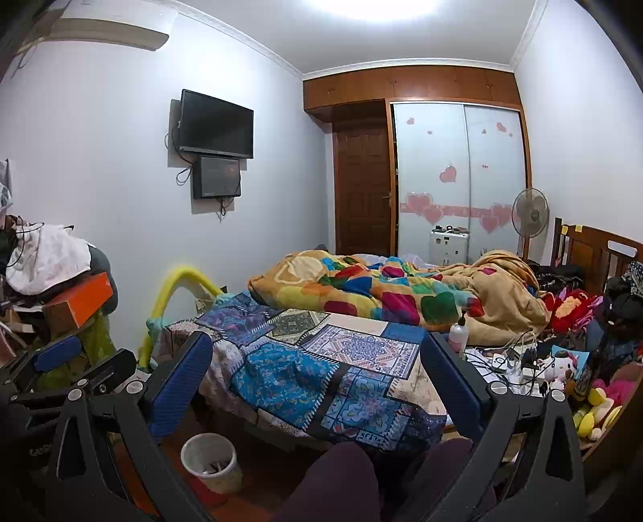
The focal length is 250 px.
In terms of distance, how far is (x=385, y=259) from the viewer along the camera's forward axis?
1.631 m

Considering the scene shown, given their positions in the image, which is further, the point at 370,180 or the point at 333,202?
the point at 333,202

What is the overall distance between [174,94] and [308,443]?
1887 millimetres

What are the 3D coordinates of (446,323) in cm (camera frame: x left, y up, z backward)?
(-47.4, -20.3, -77.9)

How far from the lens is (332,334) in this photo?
77.7cm

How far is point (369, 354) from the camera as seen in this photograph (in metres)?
0.653

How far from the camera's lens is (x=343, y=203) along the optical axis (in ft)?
10.873

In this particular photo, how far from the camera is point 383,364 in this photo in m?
0.603

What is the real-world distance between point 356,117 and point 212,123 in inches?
83.29

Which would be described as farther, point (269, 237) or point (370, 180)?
point (370, 180)

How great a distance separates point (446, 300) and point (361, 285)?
36.7 centimetres

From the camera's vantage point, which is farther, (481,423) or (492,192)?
(492,192)

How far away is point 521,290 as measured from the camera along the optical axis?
2.470ft

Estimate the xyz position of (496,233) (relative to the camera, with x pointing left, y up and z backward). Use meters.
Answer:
(-1.854, 0.328, -2.006)

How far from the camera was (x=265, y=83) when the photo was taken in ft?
6.200

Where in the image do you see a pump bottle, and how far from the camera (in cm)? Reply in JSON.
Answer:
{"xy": [458, 333], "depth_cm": 69.0}

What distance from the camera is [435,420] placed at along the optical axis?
0.441 metres

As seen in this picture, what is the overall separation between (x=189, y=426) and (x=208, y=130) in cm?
171.1
